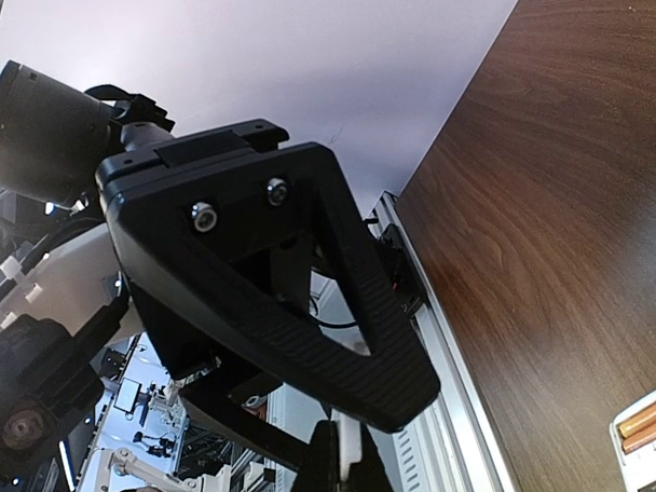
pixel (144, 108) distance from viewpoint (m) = 0.20
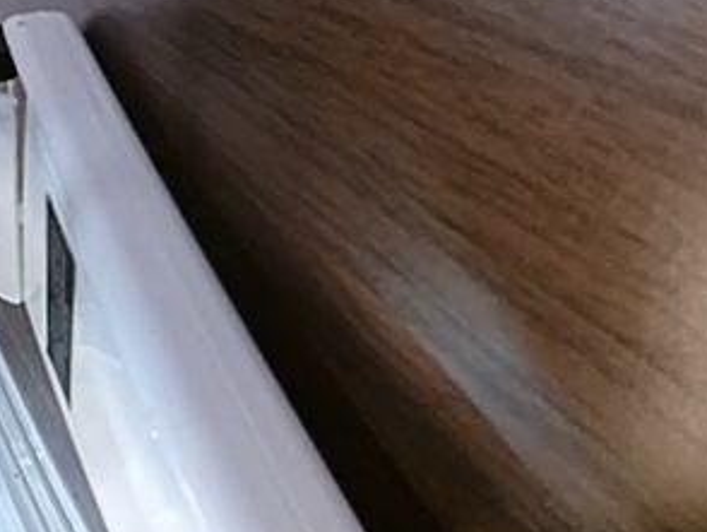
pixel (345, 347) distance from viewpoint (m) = 0.10
